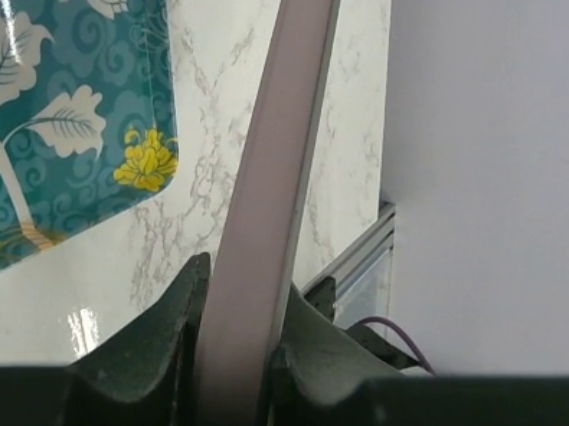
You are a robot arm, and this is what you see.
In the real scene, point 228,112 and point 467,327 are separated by 23.5 in, point to point.
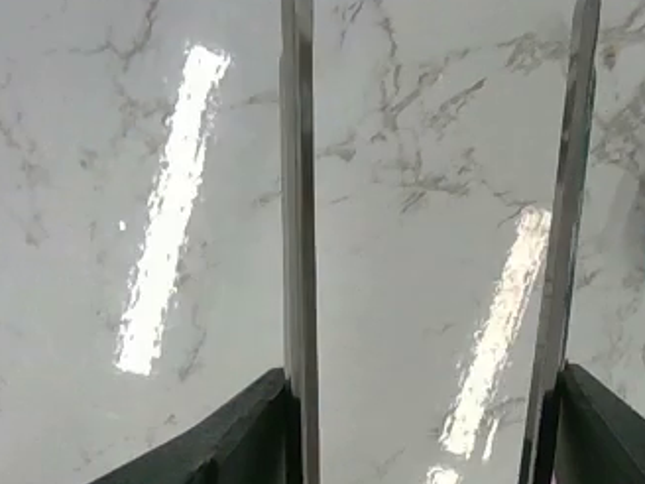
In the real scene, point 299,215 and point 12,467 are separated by 5.7 in, point to point.
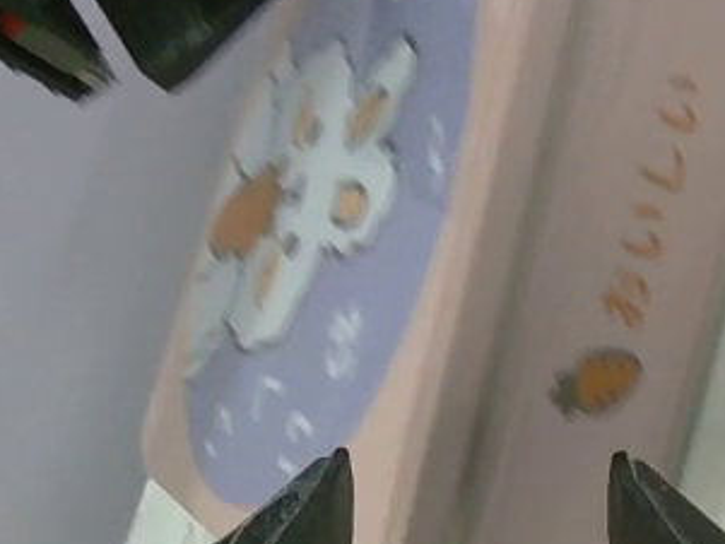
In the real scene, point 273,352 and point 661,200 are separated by 4.2 in, point to point.
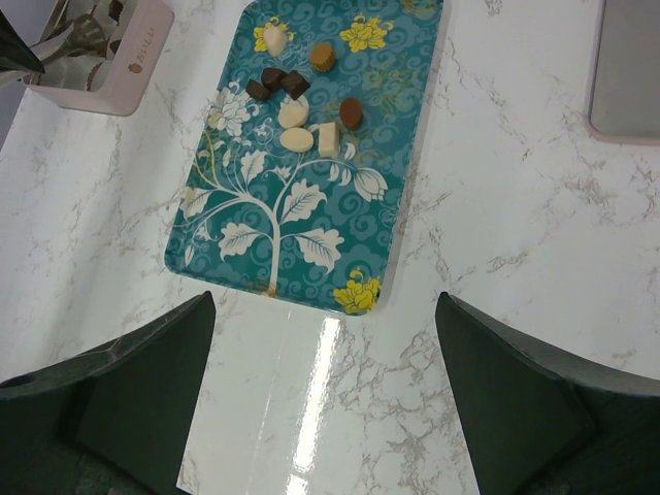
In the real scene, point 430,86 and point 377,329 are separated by 10.5 in, point to point.
